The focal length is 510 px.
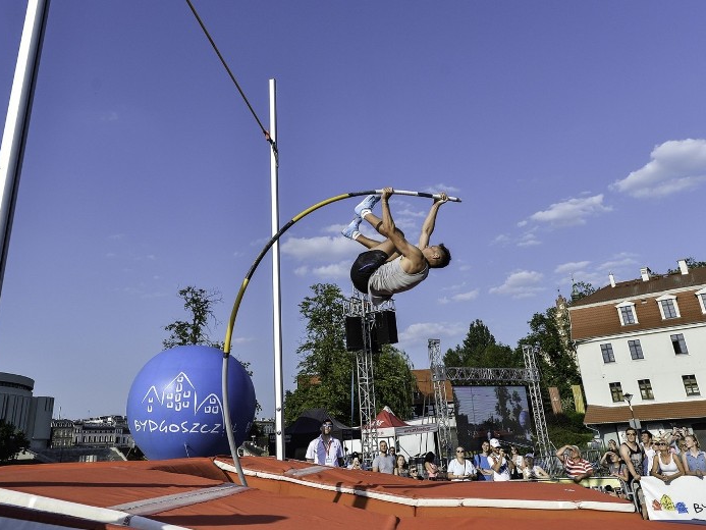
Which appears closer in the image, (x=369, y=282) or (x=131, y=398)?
(x=369, y=282)

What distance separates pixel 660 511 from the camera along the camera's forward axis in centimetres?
759

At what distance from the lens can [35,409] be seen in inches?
2353

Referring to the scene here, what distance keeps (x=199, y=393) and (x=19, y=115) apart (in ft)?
17.7

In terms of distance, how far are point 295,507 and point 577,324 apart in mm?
35209

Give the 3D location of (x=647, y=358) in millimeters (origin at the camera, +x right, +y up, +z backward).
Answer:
(18469, -5853, -31830)

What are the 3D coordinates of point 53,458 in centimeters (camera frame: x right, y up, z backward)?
(-2525, -1629, -4326)

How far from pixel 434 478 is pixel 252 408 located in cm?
385

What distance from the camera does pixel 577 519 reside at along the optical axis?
150 inches

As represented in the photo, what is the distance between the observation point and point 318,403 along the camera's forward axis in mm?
34959

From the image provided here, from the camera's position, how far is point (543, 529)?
330cm

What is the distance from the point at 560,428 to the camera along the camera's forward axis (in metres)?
41.6

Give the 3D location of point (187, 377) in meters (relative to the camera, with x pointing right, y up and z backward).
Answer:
(-2.68, -1.83, -8.33)

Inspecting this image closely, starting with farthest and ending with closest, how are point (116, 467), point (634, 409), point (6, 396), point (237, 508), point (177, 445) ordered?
1. point (6, 396)
2. point (634, 409)
3. point (177, 445)
4. point (116, 467)
5. point (237, 508)

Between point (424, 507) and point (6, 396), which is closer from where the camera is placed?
point (424, 507)

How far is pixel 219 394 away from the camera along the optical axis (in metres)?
8.36

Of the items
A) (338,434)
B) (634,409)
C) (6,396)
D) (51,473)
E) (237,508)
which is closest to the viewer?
(237,508)

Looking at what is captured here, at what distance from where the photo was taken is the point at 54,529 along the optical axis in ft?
7.99

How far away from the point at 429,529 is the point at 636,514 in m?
1.81

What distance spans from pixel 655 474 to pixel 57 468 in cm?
819

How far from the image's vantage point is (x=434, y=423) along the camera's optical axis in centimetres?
2938

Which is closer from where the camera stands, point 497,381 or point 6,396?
point 497,381

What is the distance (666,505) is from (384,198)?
647 cm
